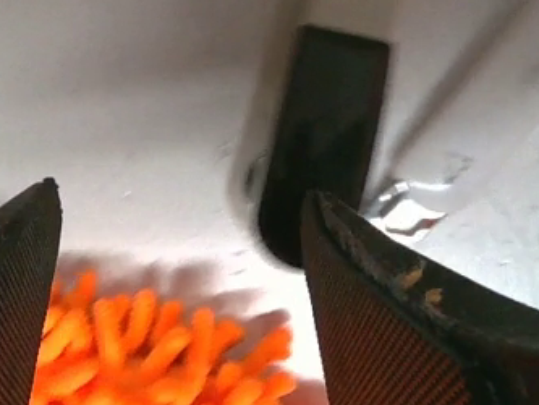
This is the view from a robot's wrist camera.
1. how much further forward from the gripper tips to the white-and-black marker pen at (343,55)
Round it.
approx. 4 centimetres
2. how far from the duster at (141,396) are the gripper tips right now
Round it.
approx. 9 centimetres
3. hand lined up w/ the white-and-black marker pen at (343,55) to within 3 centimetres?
nope
